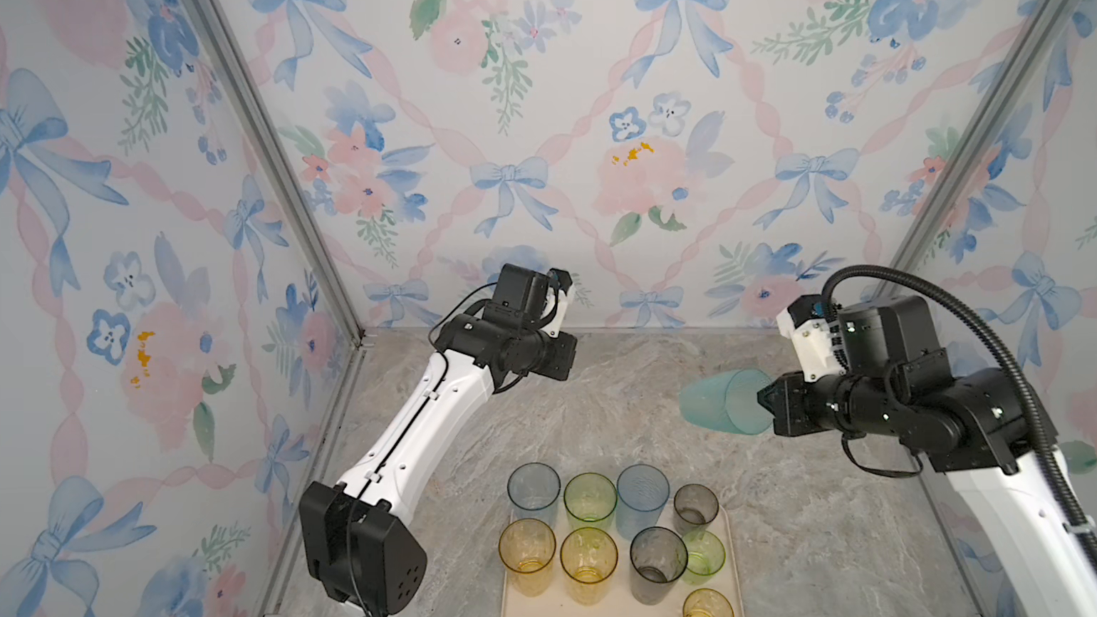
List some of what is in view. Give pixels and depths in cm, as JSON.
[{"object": "tall yellow plastic cup", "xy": [581, 556], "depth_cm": 82.3}]
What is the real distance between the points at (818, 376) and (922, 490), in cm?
64.7
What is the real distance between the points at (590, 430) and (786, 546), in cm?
41.4
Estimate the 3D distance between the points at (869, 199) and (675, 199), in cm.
37.5
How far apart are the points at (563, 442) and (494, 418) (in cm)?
15.2
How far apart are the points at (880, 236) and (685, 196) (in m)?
0.422
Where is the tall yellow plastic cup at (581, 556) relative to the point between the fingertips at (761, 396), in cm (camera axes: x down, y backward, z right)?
24.9, -15.1, -22.6
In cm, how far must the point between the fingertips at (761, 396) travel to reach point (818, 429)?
10.4
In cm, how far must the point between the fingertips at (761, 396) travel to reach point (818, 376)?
10.6
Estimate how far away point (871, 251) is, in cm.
112.3
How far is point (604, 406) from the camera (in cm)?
111.5
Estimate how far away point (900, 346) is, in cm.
45.5
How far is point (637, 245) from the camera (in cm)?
111.8
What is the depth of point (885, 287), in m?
1.168
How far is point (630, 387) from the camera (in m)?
1.148
